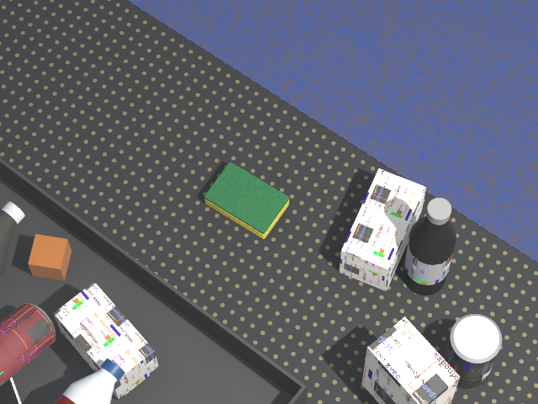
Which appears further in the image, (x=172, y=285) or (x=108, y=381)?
(x=172, y=285)

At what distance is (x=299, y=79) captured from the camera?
3348 millimetres

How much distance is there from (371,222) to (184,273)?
0.887 ft

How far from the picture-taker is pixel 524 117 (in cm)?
330.7

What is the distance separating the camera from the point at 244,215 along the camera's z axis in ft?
7.115

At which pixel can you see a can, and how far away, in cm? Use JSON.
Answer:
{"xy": [473, 349], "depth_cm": 198.6}

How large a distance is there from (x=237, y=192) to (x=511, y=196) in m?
1.184

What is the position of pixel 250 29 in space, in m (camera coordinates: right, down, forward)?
(-0.041, -0.374, 3.399)

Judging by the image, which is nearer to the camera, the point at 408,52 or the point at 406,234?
the point at 406,234

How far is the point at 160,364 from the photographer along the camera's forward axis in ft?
6.916

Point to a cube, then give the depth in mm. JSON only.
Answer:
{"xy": [50, 257], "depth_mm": 2123}

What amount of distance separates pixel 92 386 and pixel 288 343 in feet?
0.950

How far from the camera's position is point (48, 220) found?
219.3 centimetres

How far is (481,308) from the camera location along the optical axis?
213.7 centimetres

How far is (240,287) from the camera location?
2.153m

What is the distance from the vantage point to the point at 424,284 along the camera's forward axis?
2108 millimetres

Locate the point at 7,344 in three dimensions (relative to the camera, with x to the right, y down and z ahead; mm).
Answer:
(-338, 184, 2030)

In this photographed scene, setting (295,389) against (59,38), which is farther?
(59,38)

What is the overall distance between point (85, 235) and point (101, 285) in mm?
73
